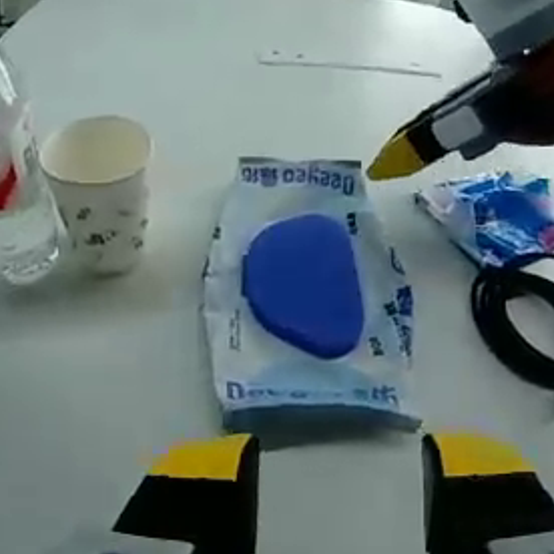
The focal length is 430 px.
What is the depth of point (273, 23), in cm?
66.4
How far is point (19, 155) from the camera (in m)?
0.170
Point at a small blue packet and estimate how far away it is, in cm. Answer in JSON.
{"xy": [496, 215], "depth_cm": 35.4}
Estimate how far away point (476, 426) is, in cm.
22.6
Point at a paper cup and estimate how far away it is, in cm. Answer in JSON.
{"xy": [95, 161], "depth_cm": 22.8}
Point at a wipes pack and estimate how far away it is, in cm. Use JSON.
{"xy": [273, 386], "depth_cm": 20.3}
